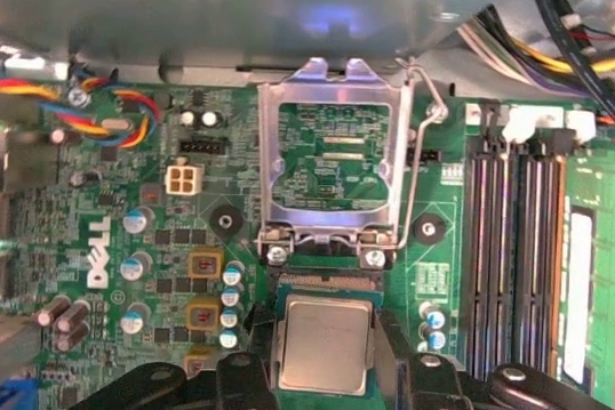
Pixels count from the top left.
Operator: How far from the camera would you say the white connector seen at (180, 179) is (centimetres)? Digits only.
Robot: 15.6
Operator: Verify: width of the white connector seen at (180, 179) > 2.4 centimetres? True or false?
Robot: False.
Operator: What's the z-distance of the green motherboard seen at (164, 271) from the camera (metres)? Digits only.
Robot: 0.167
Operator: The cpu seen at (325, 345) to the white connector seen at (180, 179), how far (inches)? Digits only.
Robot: 3.0
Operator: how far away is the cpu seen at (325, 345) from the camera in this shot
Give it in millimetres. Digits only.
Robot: 154
